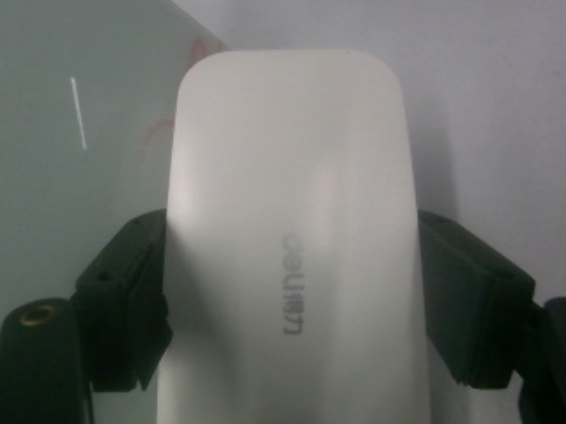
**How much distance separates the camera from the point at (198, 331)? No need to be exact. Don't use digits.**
eight centimetres

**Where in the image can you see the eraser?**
(290, 257)

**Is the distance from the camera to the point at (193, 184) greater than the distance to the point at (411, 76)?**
no

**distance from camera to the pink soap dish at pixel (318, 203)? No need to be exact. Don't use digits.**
no pink soap dish visible

